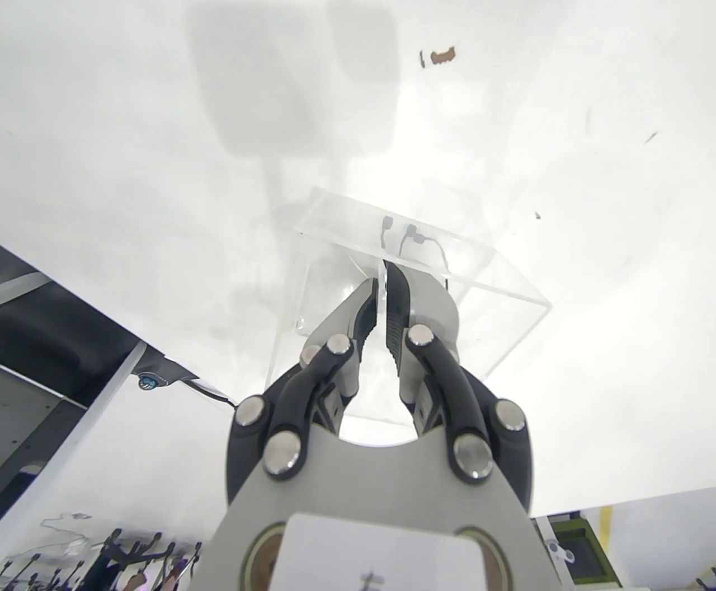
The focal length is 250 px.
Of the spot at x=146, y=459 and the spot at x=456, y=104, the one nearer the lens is the spot at x=456, y=104.
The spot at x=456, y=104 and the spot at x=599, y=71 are 50 millimeters apart.
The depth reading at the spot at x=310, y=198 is 111 millimeters.
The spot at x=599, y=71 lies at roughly 88 millimeters from the camera.
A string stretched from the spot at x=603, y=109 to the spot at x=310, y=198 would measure 120 millimeters.
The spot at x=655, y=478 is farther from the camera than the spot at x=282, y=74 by 190 millimeters.
